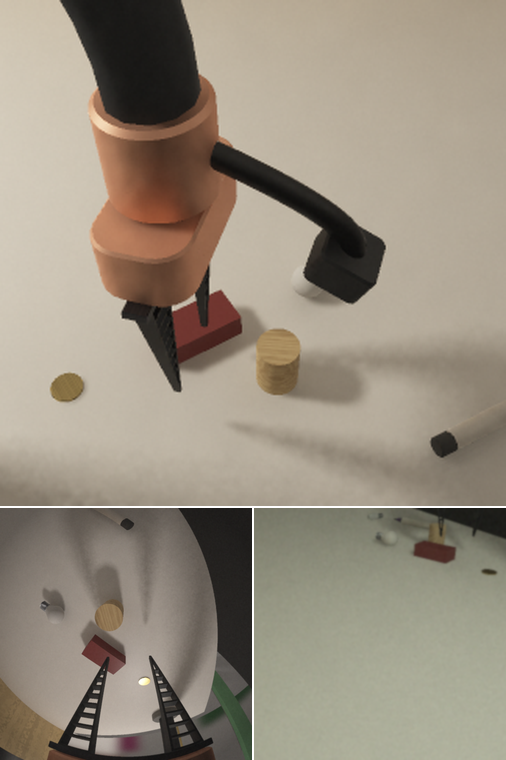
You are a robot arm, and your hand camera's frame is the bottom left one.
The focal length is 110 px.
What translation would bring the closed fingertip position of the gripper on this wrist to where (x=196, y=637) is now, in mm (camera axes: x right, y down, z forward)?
(124, -25, 26)

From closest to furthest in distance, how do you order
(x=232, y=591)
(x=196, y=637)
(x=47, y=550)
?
(x=47, y=550)
(x=196, y=637)
(x=232, y=591)

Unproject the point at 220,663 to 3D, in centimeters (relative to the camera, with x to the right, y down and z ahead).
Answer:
(169.3, 52.7, 142.6)

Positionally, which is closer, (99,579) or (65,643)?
(99,579)

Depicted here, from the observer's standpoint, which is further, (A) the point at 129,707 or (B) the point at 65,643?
(A) the point at 129,707

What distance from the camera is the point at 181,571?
0.420 ft

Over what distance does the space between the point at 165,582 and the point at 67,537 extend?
0.161m

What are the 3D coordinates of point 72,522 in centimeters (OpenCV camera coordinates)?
(-8.1, -16.9, 9.2)

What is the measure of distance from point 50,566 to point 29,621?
11.3cm

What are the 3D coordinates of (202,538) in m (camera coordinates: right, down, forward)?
(0.352, -0.437, 0.285)

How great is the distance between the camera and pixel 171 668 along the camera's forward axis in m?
0.201

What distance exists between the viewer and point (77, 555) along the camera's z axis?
0.388 feet

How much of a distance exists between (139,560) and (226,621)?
58.8 centimetres

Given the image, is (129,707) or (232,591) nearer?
(129,707)

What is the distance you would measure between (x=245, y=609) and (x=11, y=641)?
0.797 meters

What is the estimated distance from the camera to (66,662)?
0.196m

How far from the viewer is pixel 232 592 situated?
0.299 m

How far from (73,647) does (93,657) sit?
0.156 ft

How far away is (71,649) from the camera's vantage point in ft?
0.598

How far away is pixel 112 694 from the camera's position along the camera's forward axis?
0.234 m

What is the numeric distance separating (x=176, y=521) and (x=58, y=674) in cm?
37.1

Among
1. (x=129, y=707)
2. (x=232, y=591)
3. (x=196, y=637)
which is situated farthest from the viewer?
(x=232, y=591)

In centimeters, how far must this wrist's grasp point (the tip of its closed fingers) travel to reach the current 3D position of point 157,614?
7.3

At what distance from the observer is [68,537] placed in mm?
104

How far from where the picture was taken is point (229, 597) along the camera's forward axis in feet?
1.086

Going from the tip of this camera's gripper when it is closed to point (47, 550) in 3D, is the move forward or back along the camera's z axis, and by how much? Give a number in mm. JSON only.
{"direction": "back", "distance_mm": 38}

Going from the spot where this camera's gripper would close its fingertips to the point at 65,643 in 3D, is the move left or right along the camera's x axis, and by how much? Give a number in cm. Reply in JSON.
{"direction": "left", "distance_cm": 11.2}
